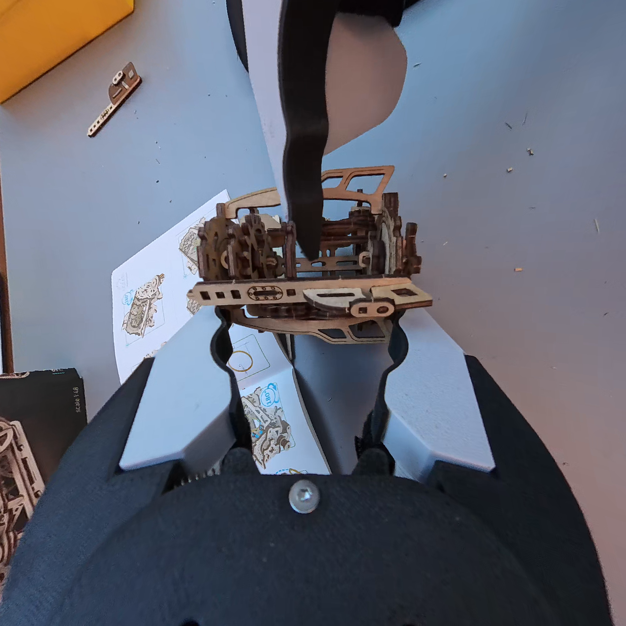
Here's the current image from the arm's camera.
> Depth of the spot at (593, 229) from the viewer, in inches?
5.1
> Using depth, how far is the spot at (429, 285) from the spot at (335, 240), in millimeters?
68
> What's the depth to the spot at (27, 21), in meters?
0.273
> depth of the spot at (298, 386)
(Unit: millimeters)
176
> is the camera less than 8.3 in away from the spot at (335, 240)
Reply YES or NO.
YES.
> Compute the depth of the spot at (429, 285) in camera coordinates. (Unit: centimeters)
15.5
